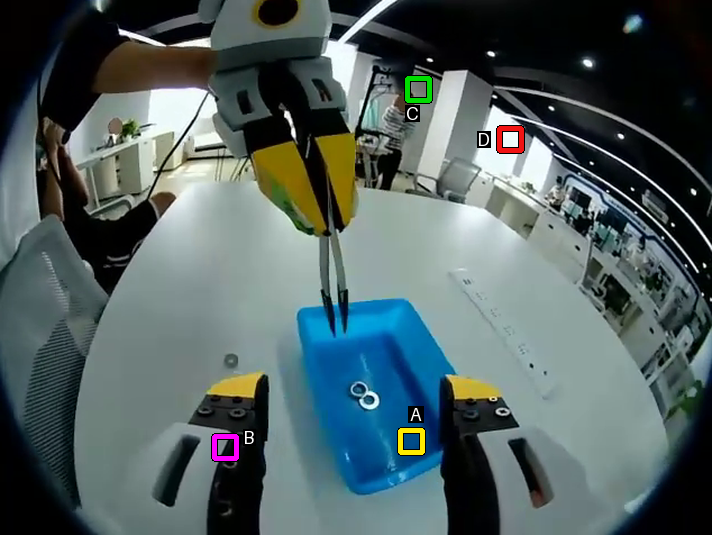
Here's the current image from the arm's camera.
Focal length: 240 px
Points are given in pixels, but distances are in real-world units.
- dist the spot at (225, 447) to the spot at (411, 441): 0.17 metres
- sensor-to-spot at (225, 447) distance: 0.07 metres
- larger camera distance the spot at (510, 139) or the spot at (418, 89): the spot at (510, 139)
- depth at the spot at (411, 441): 0.17 metres
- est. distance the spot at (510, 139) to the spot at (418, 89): 2.40 metres
